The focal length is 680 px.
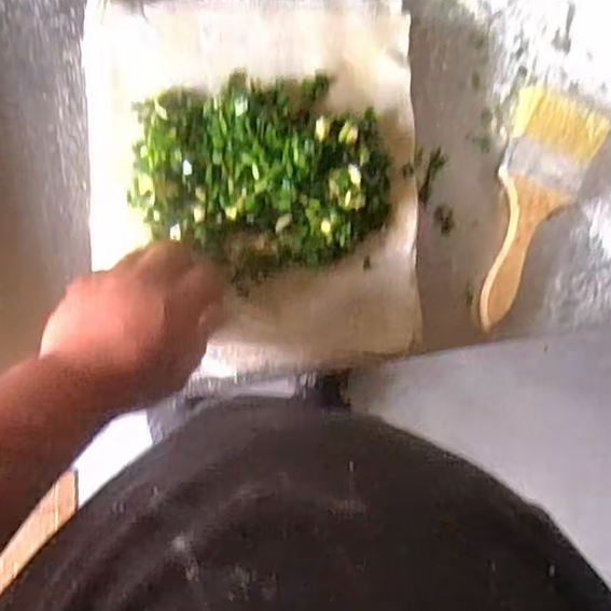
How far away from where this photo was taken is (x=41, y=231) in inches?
20.09

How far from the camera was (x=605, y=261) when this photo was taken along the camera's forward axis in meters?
0.602

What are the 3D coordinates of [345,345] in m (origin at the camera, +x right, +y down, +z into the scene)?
(0.031, 0.031, 0.536)

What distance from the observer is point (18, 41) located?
506 millimetres

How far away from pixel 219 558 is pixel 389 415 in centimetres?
121.8

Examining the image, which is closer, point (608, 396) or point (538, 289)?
point (538, 289)

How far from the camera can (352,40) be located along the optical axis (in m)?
0.522

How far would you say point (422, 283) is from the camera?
57.0 centimetres

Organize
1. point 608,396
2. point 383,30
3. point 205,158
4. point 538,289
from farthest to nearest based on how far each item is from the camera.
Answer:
point 608,396
point 538,289
point 383,30
point 205,158

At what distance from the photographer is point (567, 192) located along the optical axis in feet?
1.906

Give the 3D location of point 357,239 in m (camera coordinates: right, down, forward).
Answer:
(0.038, -0.049, 0.513)

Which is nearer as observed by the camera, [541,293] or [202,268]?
[202,268]

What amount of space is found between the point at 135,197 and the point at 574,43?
0.399 metres

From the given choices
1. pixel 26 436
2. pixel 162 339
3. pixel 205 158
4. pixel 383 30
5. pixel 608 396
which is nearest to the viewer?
pixel 26 436

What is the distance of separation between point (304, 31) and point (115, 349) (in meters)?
0.283

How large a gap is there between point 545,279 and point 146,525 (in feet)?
1.392

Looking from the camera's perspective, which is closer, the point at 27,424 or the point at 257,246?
the point at 27,424

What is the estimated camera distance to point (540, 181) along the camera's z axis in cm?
57.3

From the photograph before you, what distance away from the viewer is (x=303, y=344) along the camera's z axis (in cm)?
53.2

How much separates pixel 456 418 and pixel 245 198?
1097 millimetres

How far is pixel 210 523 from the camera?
275 millimetres

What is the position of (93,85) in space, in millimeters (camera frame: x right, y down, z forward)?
(-155, -160, 489)
